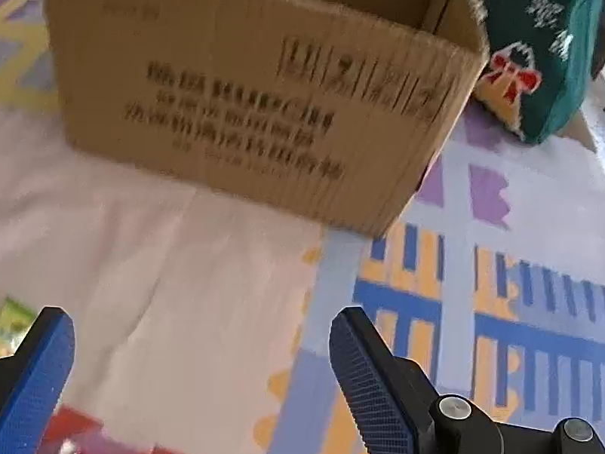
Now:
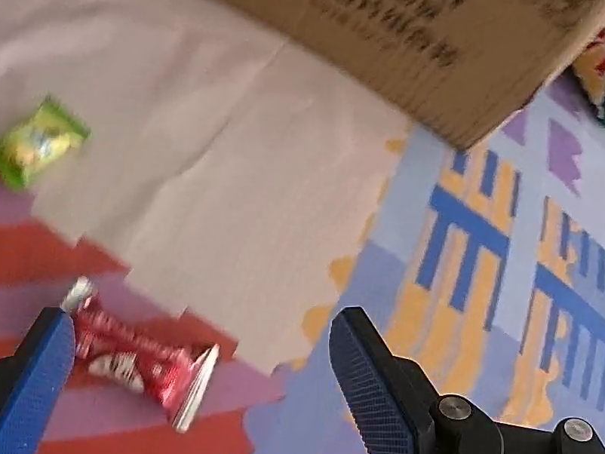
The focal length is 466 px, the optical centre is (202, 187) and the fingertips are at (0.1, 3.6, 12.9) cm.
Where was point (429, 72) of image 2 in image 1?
[325, 186]
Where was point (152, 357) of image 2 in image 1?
out of view
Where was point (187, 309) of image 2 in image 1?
[155, 445]
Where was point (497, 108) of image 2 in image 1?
[395, 197]
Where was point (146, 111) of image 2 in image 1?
[90, 289]
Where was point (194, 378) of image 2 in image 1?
out of view
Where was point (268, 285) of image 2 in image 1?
[218, 411]
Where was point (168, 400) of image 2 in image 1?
out of view
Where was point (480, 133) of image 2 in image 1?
[389, 219]
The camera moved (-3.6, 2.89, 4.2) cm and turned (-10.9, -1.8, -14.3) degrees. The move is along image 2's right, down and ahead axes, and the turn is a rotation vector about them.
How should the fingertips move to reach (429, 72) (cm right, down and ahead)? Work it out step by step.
Same point in image 1: (325, 186)
Lens distortion: too large to triangulate
Estimated depth ~ 22.0 cm
Right of the camera ~ 12.0 cm
Down from the camera ~ -6.1 cm
Offset = (right, down, depth) - fingertips = (12.0, -6.1, 22.0) - (0.1, 3.6, 12.9) = (11.9, -9.7, 9.1) cm
Between the fingers? no
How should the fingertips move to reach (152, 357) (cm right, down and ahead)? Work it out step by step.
Same point in image 1: out of view, so can't triangulate
Estimated depth ~ 15.3 cm
Right of the camera ~ -1.7 cm
Down from the camera ~ 5.9 cm
Offset = (right, down, depth) - fingertips = (-1.7, 5.9, 15.3) - (0.1, 3.6, 12.9) = (-1.8, 2.3, 2.4) cm
Between the fingers? no
